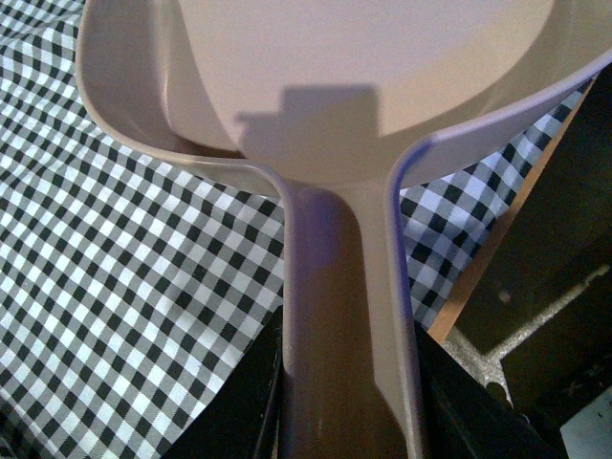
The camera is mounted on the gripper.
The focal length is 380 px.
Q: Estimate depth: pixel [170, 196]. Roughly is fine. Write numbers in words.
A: Two hundred eighty-four millimetres.
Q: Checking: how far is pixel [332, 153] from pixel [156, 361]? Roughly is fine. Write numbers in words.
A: One hundred eighty-seven millimetres.
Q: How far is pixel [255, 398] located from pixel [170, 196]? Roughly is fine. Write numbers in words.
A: Two hundred forty-one millimetres.
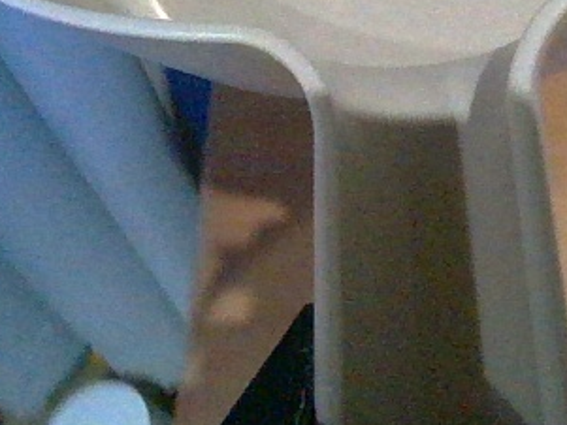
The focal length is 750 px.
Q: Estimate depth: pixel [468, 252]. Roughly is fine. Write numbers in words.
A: Ninety-three millimetres.
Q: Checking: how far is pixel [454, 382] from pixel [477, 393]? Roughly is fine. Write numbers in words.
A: Four millimetres.
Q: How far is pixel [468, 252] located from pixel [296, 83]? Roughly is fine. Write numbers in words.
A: Thirty-two millimetres.
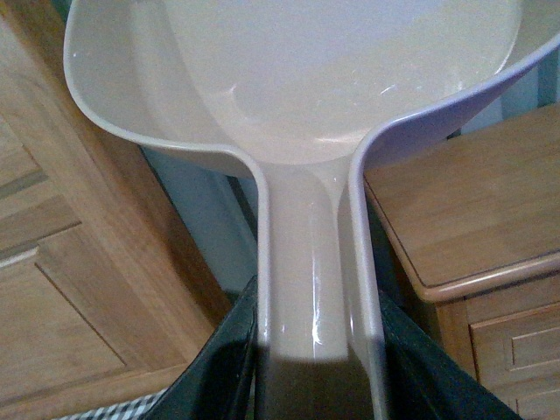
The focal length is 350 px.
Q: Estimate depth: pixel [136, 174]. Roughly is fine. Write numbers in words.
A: Three hundred thirty-nine millimetres.
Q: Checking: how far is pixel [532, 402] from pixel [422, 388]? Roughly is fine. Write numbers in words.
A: Six hundred fifty-eight millimetres.
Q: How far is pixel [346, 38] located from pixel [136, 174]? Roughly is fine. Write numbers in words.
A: Two hundred forty-four millimetres.
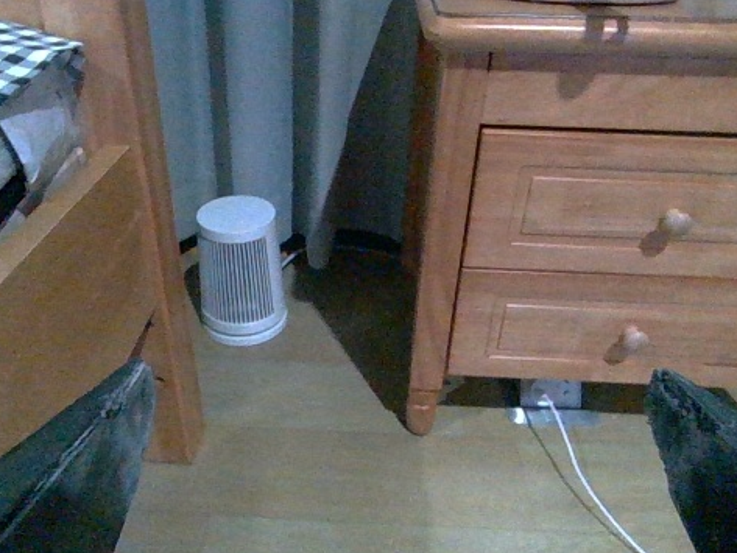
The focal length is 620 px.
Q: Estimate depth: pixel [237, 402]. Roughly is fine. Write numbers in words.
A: Eight hundred fifty-five millimetres.
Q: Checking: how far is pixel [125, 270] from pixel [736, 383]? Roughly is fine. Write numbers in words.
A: Six hundred sixty millimetres.
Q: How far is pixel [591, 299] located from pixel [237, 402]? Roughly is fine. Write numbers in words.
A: Four hundred eighty millimetres.
